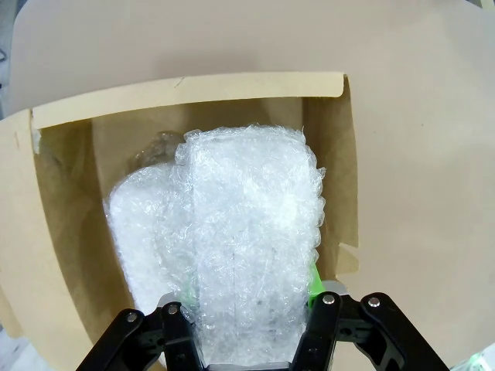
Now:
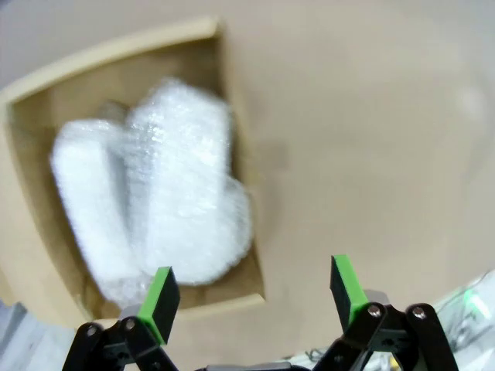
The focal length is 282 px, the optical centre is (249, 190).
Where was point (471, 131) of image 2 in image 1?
out of view
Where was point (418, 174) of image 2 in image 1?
[469, 250]
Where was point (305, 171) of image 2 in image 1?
[373, 245]
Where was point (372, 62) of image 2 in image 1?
[452, 136]
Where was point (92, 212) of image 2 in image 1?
[148, 286]
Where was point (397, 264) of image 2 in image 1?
[431, 333]
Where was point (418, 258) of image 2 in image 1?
[449, 327]
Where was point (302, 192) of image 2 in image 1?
[366, 266]
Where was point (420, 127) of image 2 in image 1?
[479, 204]
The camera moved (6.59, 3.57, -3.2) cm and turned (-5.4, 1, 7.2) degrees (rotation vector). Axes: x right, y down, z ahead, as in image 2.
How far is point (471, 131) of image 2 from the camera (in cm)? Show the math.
Same point in image 1: out of view, so can't triangulate
Estimated depth ≈ 31.5 cm
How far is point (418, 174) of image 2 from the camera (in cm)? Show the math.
Same point in image 1: (469, 250)
Lens distortion: too large to triangulate
Estimated depth ≈ 32.4 cm
